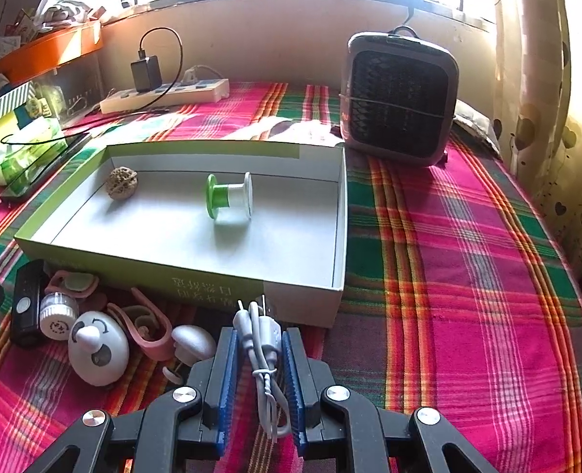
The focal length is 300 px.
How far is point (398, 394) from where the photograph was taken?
0.13 meters

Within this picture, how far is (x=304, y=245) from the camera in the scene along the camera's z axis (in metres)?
0.20

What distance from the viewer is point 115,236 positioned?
0.21 metres

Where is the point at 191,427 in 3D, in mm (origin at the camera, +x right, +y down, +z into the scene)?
(-25, 50, 63)

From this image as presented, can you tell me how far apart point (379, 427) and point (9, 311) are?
25.6cm

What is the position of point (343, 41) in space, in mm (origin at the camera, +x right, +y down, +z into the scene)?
(112, -381, 487)

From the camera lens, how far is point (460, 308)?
0.17 meters

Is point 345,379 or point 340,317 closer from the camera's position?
point 345,379

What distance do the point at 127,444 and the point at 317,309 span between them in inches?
4.29

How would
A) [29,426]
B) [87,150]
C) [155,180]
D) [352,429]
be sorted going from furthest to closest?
[87,150] > [155,180] > [29,426] > [352,429]

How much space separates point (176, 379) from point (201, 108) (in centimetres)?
41.7

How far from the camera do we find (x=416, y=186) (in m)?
0.27

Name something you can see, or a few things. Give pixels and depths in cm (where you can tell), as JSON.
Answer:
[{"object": "curtain", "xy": [574, 83]}, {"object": "green-and-clear spool", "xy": [232, 196]}, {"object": "walnut", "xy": [122, 183], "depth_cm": 22.8}, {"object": "panda toy", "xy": [99, 346], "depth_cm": 12.1}, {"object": "coiled white cable", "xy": [261, 354]}, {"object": "shallow green-sided box", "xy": [210, 283], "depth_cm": 14.3}]

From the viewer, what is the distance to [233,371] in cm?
9.0

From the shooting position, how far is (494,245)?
0.709 ft

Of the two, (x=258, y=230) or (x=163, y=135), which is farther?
(x=163, y=135)

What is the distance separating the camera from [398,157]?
0.954 feet

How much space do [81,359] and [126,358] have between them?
27 mm
